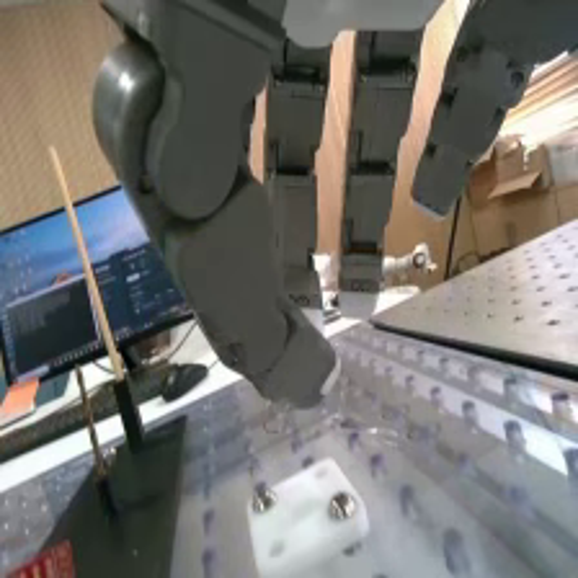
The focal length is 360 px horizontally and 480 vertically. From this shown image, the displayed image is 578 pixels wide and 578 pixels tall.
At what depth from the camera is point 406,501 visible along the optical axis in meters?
0.125

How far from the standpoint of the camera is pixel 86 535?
17.0 centimetres

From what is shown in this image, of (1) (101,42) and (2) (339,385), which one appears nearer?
(2) (339,385)

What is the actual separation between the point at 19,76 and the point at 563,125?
369.0 centimetres

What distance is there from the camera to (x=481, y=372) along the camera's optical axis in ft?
0.612

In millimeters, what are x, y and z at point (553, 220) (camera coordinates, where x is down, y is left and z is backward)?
(-350, -1797, -2415)

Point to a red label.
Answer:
(47,563)

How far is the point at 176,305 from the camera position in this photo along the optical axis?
3.062ft

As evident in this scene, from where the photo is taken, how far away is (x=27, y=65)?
245.9 centimetres

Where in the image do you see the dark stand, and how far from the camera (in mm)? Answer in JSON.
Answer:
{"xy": [140, 509], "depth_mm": 174}

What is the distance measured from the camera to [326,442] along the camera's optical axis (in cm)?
18.2

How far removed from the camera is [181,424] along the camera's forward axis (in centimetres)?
26.4

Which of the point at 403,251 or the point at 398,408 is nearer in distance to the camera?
the point at 398,408

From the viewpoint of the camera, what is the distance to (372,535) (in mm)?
117

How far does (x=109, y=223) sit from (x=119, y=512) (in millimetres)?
888

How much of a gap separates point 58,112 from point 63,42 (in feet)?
1.266

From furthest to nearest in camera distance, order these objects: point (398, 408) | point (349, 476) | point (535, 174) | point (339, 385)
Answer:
point (535, 174)
point (339, 385)
point (398, 408)
point (349, 476)

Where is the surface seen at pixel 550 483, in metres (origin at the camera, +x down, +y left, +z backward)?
(0.047, -0.081, -0.111)

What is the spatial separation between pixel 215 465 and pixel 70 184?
2824 millimetres
